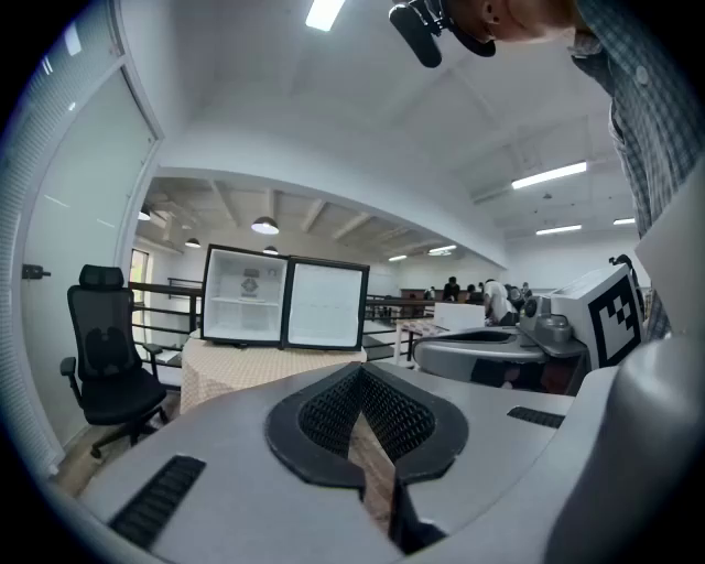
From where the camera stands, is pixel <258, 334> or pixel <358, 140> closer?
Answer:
pixel <258, 334>
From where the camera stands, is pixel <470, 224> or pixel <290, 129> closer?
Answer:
pixel <290, 129>
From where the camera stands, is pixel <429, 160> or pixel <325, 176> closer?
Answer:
pixel <325, 176>
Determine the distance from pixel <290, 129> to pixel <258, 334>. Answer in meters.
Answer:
about 2.24 meters
